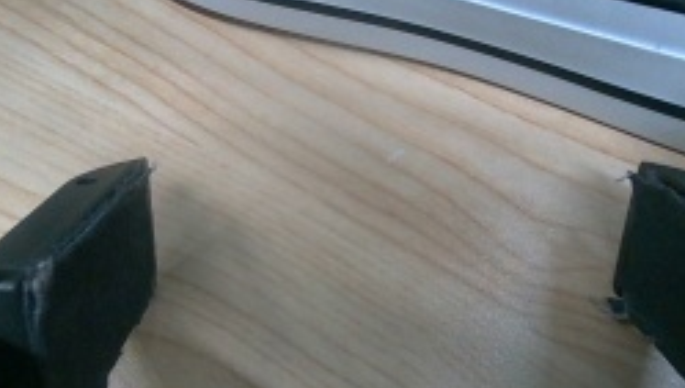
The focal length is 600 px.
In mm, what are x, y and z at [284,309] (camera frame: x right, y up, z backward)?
(-10, -20, -102)

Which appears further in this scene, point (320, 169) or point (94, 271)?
point (320, 169)

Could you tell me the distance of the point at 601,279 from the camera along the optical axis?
0.106 m

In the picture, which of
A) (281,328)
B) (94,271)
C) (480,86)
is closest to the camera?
(94,271)

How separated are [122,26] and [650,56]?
0.103 metres

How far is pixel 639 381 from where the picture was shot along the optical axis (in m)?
0.100

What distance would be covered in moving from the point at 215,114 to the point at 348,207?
33 millimetres

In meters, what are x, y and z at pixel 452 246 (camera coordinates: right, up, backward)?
(0.019, -0.009, -0.107)

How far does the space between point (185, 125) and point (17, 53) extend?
0.041 m

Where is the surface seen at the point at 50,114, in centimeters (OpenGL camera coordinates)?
(-5.8, 1.6, -11.7)

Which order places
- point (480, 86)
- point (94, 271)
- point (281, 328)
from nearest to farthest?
point (94, 271) → point (281, 328) → point (480, 86)

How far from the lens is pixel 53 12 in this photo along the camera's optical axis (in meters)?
0.128

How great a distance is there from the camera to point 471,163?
0.114 metres

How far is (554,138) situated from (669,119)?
0.065ft

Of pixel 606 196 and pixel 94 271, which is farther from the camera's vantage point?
pixel 606 196

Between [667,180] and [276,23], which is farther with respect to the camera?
[276,23]

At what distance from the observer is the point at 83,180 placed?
83mm

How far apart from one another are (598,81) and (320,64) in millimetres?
53

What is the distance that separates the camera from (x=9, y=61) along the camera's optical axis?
0.122 m

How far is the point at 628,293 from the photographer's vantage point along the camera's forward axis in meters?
0.096

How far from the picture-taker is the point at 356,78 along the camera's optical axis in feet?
0.400

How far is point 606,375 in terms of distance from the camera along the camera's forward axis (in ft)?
0.327

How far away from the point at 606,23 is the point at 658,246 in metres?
0.037
